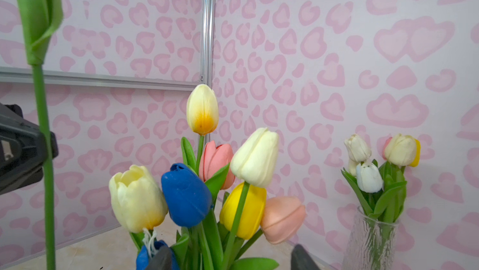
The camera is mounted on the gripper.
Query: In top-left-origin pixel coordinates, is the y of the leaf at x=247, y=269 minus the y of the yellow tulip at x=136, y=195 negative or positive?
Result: positive
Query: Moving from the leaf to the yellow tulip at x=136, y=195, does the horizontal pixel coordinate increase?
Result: no
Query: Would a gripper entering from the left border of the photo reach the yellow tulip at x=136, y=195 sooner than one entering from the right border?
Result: yes
